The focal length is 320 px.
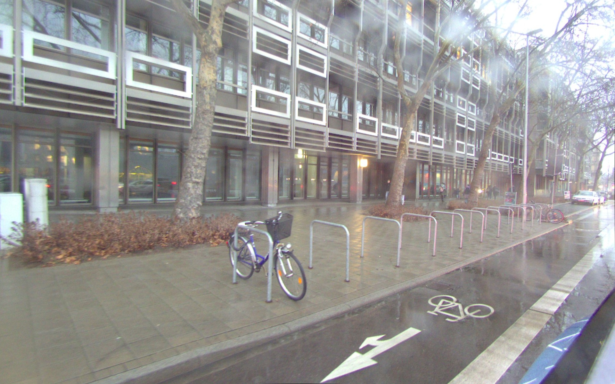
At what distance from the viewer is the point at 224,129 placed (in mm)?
13892

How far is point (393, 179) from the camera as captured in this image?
1498cm

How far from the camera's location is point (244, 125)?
1415cm

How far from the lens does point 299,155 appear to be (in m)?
22.0

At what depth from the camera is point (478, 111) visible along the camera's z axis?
118 feet

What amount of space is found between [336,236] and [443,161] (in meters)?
21.6

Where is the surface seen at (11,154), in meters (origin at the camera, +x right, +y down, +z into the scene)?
(-10.77, -1.21, 11.73)

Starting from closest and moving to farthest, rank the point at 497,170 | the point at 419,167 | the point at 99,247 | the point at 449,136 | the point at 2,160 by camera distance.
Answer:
1. the point at 99,247
2. the point at 2,160
3. the point at 419,167
4. the point at 449,136
5. the point at 497,170

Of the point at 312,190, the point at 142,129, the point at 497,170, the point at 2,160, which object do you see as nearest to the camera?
the point at 142,129

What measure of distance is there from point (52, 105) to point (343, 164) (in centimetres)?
2101

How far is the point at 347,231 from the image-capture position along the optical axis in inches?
379

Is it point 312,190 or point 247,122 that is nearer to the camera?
point 247,122

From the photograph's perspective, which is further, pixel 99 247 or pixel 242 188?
pixel 242 188

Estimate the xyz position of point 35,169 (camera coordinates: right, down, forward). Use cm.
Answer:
(-1041, -71, 1234)

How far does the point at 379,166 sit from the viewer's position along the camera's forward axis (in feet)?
91.7

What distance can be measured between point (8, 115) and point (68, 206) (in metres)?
3.63

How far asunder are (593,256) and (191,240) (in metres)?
9.12

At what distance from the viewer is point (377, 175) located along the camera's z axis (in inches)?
1104

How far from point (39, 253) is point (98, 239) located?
0.92 metres

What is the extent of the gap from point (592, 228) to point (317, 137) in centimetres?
1289

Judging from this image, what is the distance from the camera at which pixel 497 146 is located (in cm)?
4128

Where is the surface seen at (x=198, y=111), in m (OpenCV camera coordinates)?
(-2.68, -1.88, 8.14)

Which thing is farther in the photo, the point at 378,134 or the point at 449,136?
the point at 449,136
